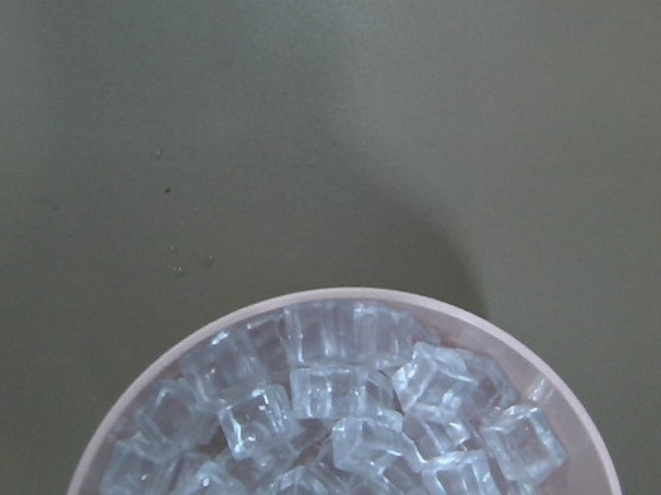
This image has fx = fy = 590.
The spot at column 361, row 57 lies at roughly 29.0 centimetres from the camera.
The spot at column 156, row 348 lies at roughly 29.2 centimetres from the camera.
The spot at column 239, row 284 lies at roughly 29.3 centimetres from the camera.
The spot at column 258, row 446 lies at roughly 24.3 centimetres from the camera.
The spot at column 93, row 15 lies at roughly 27.6 centimetres from the camera.
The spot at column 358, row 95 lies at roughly 29.2 centimetres from the camera.
